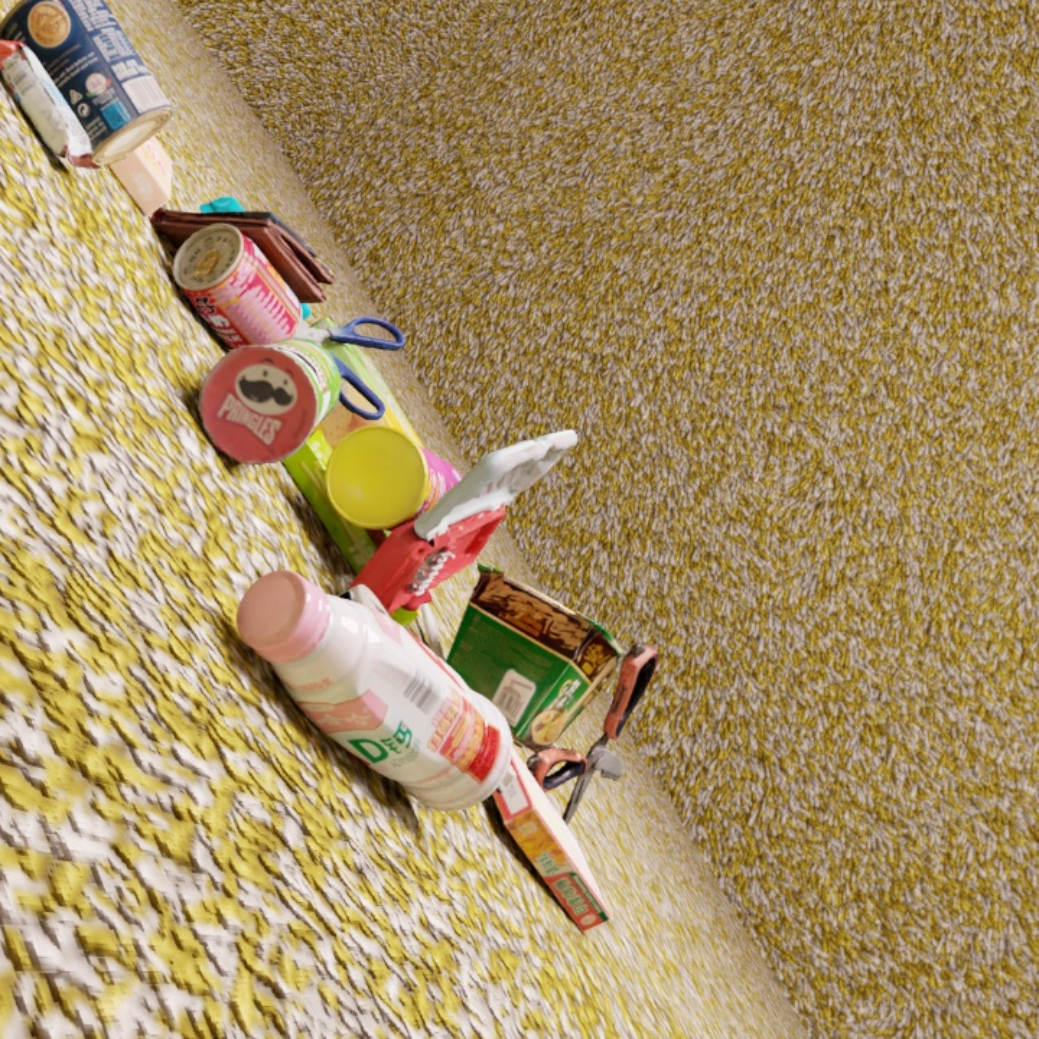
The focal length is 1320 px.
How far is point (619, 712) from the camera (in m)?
1.067
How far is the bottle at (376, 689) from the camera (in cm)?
66.8
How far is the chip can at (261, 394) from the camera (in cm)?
90.2
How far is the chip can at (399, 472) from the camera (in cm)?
99.3
